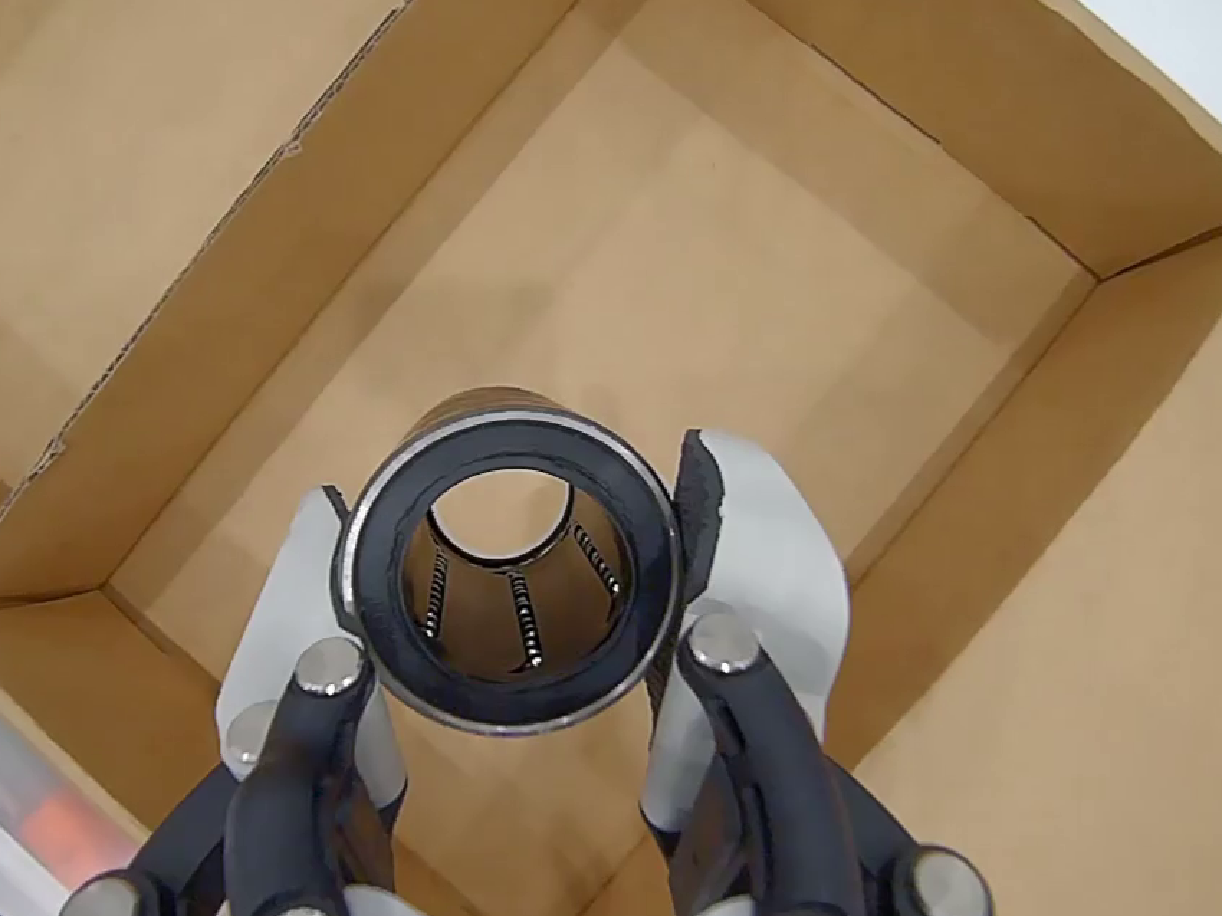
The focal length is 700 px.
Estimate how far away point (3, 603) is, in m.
0.201
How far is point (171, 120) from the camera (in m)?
0.245
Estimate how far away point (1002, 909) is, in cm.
17.3
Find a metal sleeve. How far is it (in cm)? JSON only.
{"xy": [512, 626], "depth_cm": 12.1}
